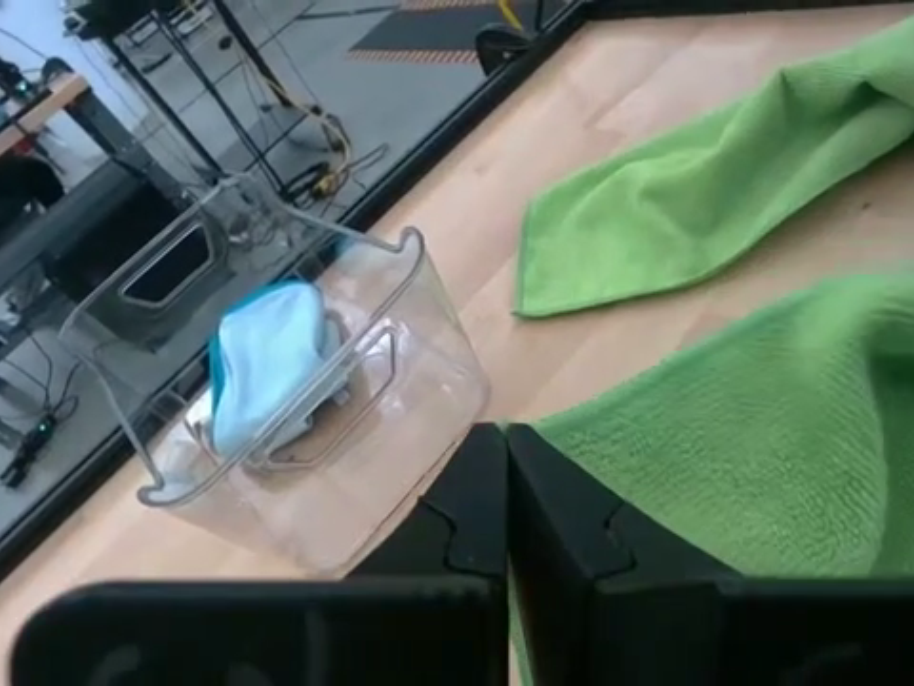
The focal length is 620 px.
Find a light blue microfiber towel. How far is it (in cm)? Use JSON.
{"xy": [275, 342], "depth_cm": 41.1}
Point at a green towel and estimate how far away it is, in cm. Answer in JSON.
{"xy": [652, 220], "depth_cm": 35.4}
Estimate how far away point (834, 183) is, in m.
0.334
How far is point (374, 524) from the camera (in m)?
0.319
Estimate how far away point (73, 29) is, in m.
2.569
